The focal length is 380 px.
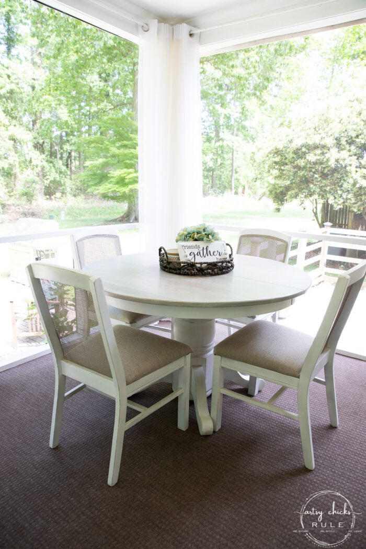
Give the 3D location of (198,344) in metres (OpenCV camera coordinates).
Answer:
(0.09, 0.40, 2.21)

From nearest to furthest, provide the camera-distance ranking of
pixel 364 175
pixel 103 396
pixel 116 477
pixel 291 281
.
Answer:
1. pixel 116 477
2. pixel 291 281
3. pixel 103 396
4. pixel 364 175

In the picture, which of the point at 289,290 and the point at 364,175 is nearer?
the point at 289,290

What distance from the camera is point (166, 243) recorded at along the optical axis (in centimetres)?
357

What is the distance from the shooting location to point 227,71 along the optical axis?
355 centimetres

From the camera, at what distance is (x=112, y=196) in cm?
343

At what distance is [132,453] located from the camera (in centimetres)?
184

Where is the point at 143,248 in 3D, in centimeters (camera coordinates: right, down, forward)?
(-37, -24, 352)

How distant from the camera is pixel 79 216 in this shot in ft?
10.4

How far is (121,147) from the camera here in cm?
340

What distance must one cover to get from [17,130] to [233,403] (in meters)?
2.32

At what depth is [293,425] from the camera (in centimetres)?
209

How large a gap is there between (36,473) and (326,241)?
263cm

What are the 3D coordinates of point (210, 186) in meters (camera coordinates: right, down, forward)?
(0.28, -0.87, 3.81)

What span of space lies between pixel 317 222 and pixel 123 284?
6.68 ft

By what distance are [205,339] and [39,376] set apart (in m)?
1.18

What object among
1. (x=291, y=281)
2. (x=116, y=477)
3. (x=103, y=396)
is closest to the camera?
(x=116, y=477)

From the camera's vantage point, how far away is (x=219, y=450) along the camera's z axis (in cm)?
187

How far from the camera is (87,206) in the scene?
323 centimetres

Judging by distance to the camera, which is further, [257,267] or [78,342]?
[257,267]

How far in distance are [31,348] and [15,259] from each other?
701 mm

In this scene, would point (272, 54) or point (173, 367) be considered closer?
point (173, 367)

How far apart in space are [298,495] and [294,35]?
3.16 m
